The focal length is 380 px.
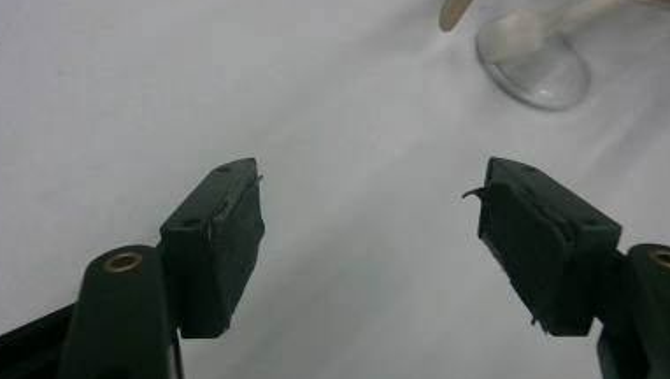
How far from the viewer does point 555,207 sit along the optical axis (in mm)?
76

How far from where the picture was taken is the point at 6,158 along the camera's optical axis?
0.161 m

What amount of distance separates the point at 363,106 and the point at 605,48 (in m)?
0.181

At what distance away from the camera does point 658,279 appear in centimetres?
6.1

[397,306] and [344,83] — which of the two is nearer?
[397,306]

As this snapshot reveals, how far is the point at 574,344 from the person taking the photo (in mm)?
168

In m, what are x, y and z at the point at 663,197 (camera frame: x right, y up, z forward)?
(0.186, -0.004, 0.208)

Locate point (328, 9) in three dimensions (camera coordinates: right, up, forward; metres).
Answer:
(-0.003, 0.104, 0.220)

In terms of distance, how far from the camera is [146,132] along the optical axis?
0.176 metres

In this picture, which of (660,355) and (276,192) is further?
(276,192)

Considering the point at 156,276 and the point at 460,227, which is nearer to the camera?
the point at 156,276

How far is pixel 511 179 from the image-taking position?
92 mm

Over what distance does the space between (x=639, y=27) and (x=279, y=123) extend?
269 millimetres

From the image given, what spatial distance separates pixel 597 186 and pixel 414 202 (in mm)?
108

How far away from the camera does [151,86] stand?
0.185m

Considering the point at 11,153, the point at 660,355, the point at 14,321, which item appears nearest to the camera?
the point at 660,355

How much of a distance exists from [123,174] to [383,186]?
4.58 inches

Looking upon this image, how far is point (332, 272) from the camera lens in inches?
6.50

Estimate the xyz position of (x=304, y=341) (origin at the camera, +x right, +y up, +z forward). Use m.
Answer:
(-0.012, -0.061, 0.152)

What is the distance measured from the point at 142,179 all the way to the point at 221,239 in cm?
11.1

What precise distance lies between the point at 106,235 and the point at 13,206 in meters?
0.038

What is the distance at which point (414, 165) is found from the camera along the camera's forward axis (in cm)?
19.2

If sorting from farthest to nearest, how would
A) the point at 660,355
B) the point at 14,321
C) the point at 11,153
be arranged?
the point at 11,153
the point at 14,321
the point at 660,355
